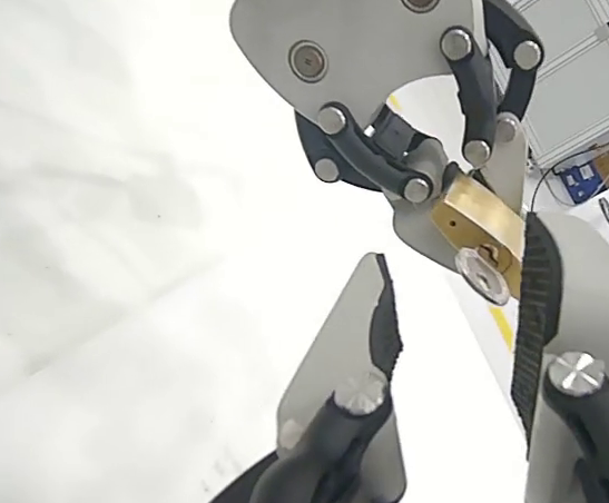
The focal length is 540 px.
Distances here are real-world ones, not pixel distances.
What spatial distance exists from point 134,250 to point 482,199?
0.764 ft

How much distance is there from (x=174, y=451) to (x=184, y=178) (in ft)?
0.576

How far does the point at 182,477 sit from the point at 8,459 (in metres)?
0.077

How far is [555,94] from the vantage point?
3062mm

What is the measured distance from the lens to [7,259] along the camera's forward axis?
0.952ft

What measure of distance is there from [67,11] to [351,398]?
380 mm

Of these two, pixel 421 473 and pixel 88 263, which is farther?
pixel 421 473

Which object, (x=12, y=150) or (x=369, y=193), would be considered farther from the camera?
(x=369, y=193)

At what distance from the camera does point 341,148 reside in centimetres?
16.4

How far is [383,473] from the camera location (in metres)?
0.086

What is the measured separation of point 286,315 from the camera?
0.382 m

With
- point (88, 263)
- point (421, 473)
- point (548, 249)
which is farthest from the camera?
point (421, 473)

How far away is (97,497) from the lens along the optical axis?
26.1 cm

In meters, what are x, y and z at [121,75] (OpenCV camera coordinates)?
(-0.117, -0.117, 0.388)

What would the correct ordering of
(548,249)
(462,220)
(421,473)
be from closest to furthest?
(548,249), (462,220), (421,473)

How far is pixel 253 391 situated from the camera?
336mm

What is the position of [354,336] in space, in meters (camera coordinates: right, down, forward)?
(0.010, 0.016, 0.102)

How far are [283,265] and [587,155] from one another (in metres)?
3.602

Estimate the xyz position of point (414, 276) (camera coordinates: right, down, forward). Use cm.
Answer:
(10.9, 2.4, 50.5)

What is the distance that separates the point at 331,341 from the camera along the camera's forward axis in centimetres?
10.2

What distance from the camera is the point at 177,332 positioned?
324 mm

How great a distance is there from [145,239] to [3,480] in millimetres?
144

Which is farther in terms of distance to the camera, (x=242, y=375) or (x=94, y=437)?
(x=242, y=375)
